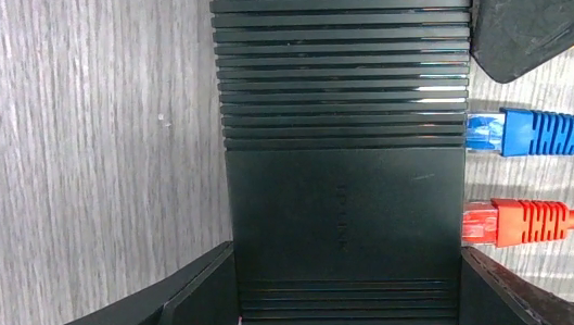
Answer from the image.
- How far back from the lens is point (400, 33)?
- About 4.5 inches.
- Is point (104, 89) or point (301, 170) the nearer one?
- Point (301, 170).
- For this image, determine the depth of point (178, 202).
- About 6.4 inches.
